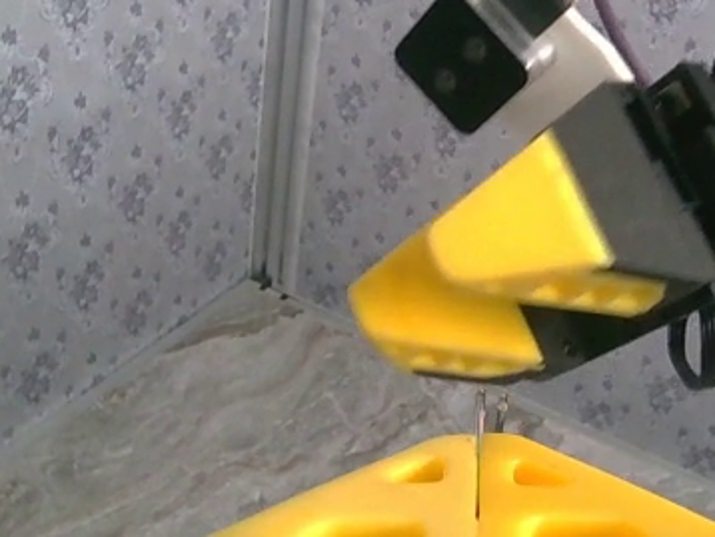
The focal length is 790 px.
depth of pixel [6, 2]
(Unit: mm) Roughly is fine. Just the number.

546

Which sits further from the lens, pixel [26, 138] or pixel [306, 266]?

pixel [306, 266]

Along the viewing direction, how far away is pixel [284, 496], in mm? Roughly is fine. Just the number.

689

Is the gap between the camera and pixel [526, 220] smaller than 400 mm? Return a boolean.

True

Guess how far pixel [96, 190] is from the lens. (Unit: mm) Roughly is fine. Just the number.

697

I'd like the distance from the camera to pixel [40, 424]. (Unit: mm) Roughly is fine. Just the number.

731

